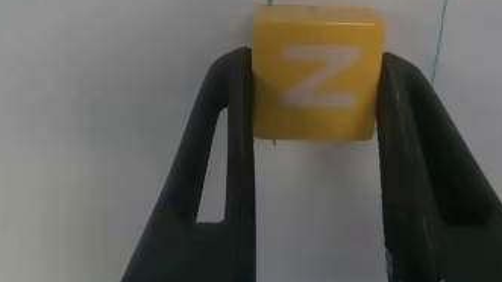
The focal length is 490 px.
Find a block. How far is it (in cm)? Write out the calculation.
Pixel: (319, 44)
Edge pixels: (315, 138), (319, 6)
Span in the image = √((319 - 315)² + (138 - 6)²) = 132 px
Physical span ≈ 3.2 cm
Distance from the camera = focal length × physical span / span in the image = 490 × 3.2 / 132 = 11.9 cm
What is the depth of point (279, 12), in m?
0.12
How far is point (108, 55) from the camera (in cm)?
13.4
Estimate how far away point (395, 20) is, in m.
0.13
